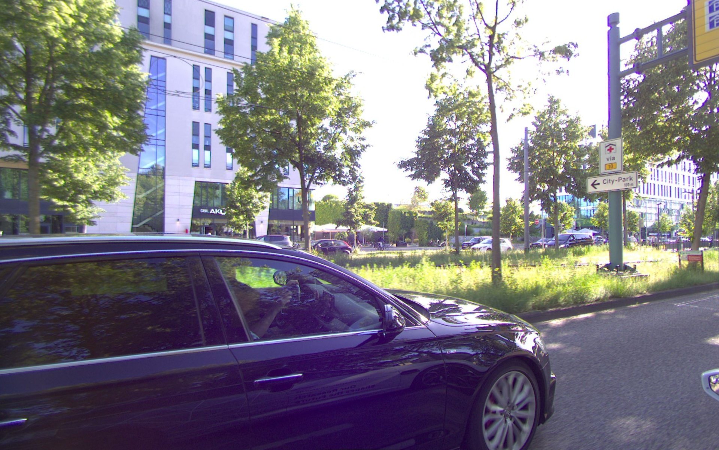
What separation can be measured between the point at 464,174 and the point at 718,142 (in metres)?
12.0

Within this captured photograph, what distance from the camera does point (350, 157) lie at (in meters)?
18.5

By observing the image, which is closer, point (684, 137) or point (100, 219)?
point (684, 137)

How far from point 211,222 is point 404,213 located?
30.8 m

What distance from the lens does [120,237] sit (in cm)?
3463

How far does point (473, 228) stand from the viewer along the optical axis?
2491 inches

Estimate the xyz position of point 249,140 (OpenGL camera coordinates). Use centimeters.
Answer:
(-466, 349, -1532)

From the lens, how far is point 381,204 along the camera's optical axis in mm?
60963

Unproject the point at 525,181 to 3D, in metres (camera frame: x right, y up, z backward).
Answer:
(11.51, 3.12, -25.99)

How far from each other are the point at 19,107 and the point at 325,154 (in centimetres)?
1232

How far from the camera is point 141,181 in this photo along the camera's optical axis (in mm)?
38404

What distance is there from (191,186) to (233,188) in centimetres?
1423

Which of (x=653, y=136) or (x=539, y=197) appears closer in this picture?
(x=653, y=136)

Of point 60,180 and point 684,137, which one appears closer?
point 684,137

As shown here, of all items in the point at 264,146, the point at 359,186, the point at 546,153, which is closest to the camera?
the point at 264,146

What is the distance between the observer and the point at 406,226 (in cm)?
5944

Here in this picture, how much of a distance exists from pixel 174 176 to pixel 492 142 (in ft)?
120

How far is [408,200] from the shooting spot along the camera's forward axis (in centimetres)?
6221

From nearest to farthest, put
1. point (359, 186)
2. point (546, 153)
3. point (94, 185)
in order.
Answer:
1. point (94, 185)
2. point (546, 153)
3. point (359, 186)

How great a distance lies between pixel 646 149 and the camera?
1128 cm

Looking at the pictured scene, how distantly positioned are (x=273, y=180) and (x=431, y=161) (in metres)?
10.6

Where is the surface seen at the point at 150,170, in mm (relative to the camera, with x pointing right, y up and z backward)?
(-22319, 5829, -38932)

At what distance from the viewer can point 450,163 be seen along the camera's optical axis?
21.6 m
